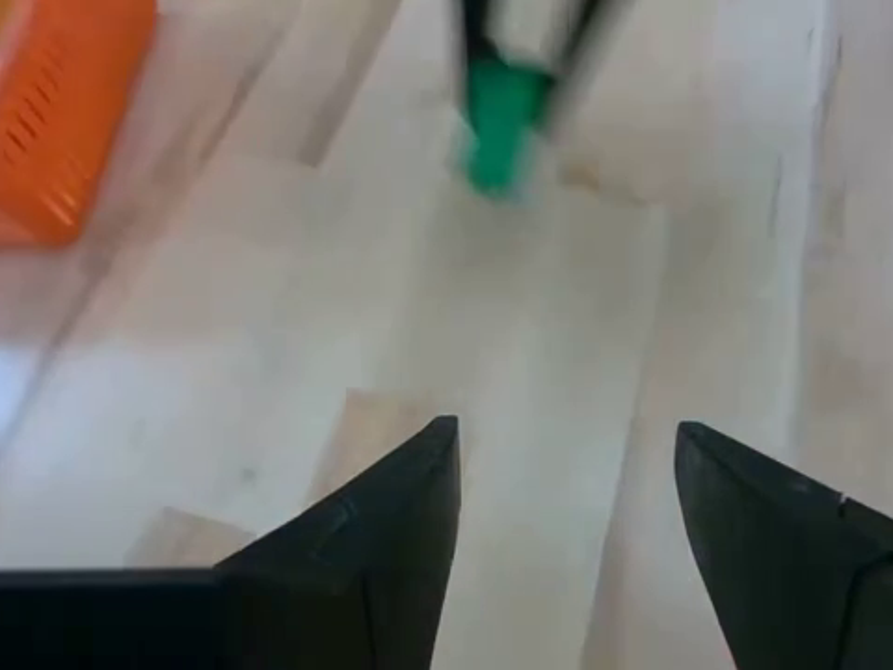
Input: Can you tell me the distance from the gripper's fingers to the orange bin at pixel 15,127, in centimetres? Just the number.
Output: 19.3
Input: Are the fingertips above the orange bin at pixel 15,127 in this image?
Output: no
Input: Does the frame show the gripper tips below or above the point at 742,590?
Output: above
